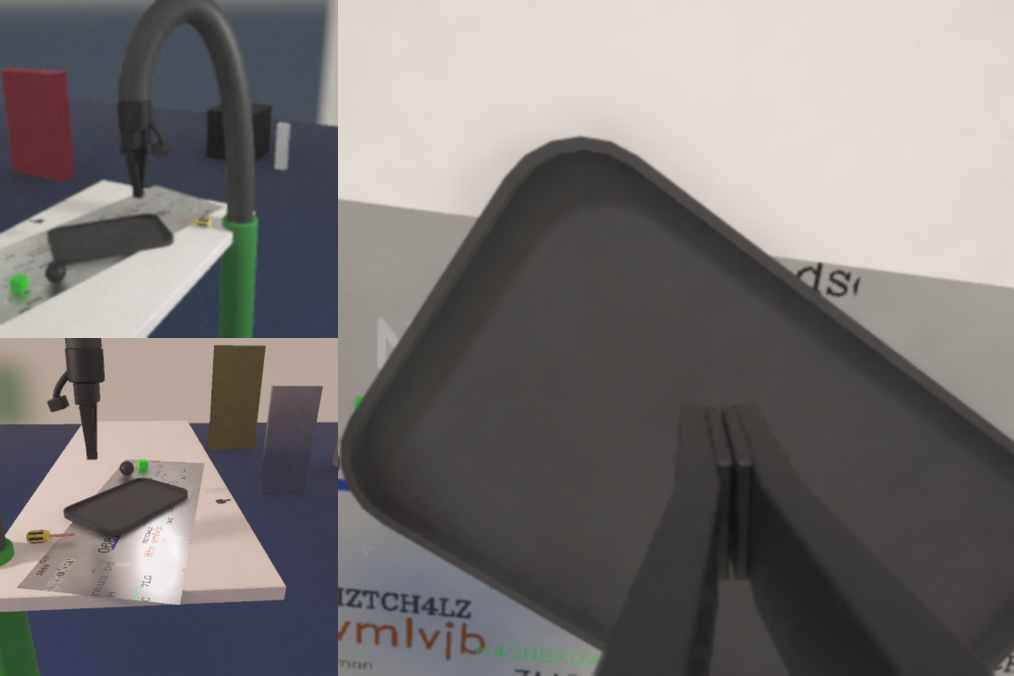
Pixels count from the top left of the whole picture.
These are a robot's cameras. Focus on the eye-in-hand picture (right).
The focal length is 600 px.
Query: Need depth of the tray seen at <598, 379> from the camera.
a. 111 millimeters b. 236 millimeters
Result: b. 236 millimeters
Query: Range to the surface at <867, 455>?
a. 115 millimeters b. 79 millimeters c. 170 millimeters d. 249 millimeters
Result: d. 249 millimeters
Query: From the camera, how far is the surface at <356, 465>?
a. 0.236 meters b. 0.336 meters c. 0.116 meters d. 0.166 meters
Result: a. 0.236 meters
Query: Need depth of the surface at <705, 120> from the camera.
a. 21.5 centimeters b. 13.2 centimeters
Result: a. 21.5 centimeters
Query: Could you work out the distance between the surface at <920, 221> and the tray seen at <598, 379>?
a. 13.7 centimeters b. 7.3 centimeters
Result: a. 13.7 centimeters
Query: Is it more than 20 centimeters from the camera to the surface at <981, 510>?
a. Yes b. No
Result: a. Yes
